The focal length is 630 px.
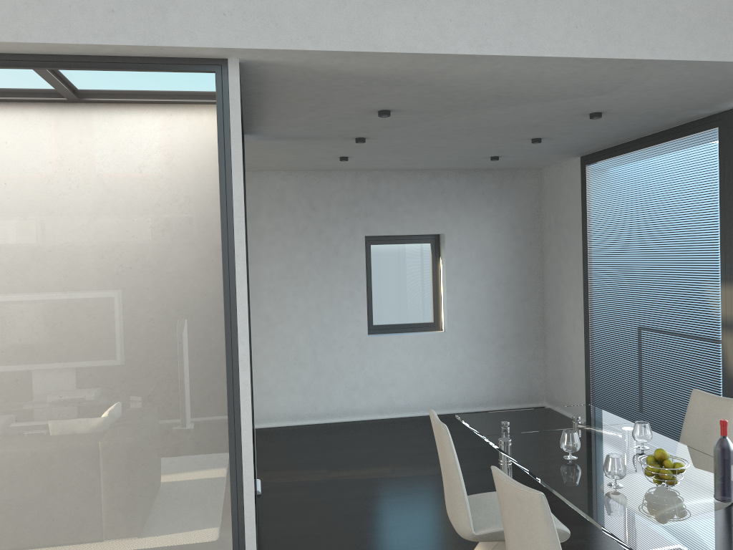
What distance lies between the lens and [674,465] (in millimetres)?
2687

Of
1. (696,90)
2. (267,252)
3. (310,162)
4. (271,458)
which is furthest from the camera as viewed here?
(267,252)

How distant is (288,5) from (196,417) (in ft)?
6.29

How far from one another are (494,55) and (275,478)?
12.1 ft

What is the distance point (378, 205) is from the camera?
689cm

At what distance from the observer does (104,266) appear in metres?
2.86

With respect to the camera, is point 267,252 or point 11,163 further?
point 267,252

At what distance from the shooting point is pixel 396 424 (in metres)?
6.68

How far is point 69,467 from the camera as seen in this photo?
2.86m

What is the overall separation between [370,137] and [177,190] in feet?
7.76

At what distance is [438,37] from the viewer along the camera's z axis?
2.95 meters

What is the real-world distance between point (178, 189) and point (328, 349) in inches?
162

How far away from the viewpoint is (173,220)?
2.91m

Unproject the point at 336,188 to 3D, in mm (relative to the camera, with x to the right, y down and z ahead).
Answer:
(-318, -925, 6805)

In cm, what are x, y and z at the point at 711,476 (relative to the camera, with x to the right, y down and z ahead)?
(154, 90, 284)

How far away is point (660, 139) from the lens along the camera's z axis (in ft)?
16.7

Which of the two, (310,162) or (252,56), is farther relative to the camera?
(310,162)

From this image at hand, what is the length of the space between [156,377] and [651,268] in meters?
4.12

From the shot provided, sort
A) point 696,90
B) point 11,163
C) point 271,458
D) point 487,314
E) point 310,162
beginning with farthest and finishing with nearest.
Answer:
point 487,314 → point 310,162 → point 271,458 → point 696,90 → point 11,163

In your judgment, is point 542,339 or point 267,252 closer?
point 267,252

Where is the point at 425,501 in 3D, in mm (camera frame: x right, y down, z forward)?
(423, 1625, 4552)

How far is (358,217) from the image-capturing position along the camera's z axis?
6854 millimetres

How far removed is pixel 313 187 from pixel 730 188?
3.90 m
